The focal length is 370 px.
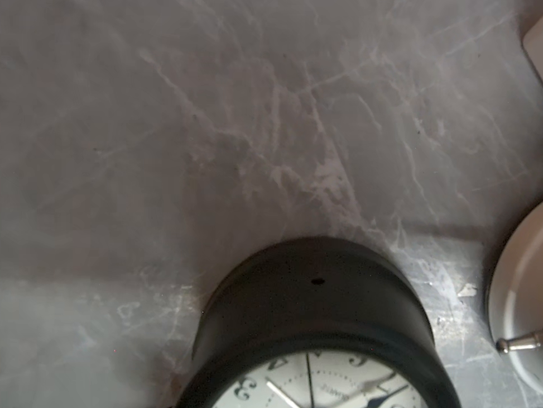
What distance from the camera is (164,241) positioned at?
5.36 inches

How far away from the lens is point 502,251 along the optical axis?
0.128 m

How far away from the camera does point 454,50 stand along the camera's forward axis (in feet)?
0.382

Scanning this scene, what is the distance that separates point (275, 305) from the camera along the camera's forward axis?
0.334 feet

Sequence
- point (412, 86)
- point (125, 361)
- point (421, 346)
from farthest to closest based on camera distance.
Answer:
1. point (125, 361)
2. point (412, 86)
3. point (421, 346)

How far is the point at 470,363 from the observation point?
137mm

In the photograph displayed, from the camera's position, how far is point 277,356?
0.090m

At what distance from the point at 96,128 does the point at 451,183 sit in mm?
118

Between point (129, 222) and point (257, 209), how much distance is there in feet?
0.136

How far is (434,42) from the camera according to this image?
0.117m

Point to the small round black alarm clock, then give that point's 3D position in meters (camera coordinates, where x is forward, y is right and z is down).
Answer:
[309, 297], at (0.101, 0.011, 0.024)

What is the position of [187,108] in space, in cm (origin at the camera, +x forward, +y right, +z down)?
(12.7, -2.5, -2.8)

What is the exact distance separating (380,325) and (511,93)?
90mm

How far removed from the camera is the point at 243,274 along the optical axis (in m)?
0.129

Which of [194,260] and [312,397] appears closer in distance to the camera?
[312,397]

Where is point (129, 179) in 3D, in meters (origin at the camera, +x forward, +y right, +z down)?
(0.133, -0.044, -0.007)

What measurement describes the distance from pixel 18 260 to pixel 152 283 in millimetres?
41

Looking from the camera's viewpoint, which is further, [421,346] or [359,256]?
[359,256]
